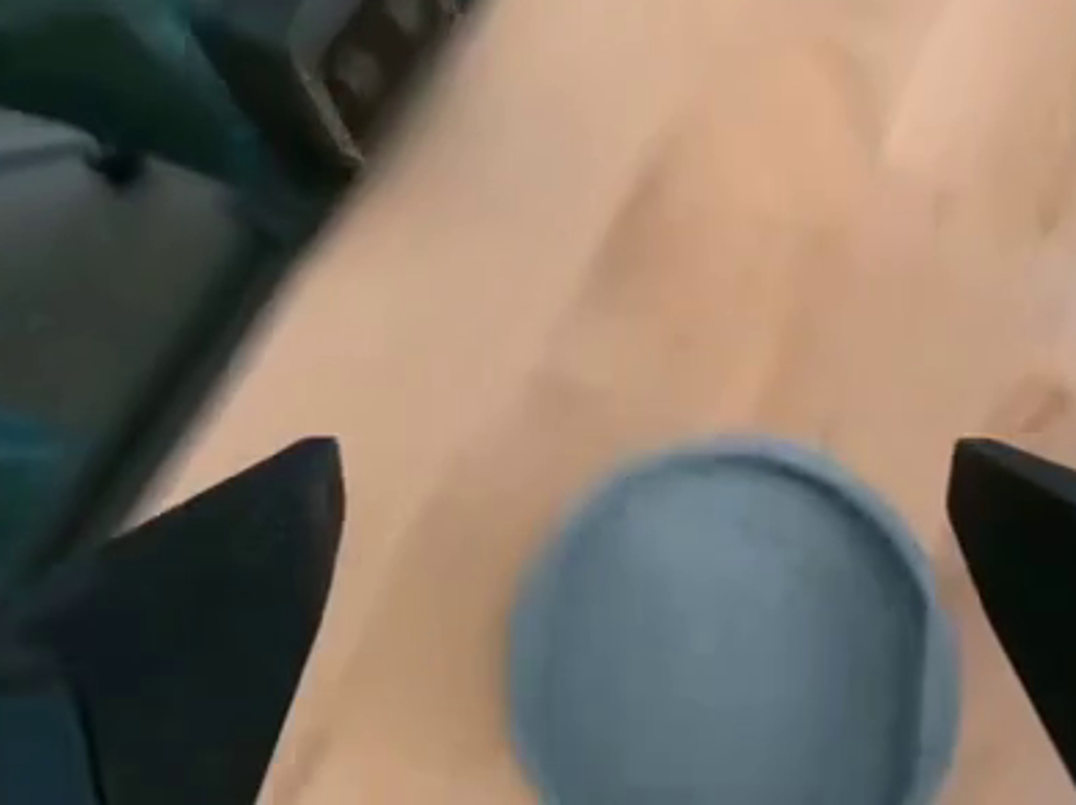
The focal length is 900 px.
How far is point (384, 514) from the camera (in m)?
0.18
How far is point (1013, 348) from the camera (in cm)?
19.7
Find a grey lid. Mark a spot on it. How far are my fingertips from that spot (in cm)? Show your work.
Where the fingertips would meet: at (665, 473), depth ≈ 10.9 cm
Grey lid: at (732, 646), depth ≈ 12.4 cm
Ahead = object depth - fingertip depth = 12.4 - 10.9 = 1.5 cm
Right of the fingertips ≈ 1.1 cm
Down from the fingertips ≈ 2.7 cm
Total distance = sqrt(ahead^2 + right^2 + down^2) = sqrt(1.5^2 + 1.1^2 + 2.7^2) = 3.3 cm
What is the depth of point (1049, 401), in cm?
19.3
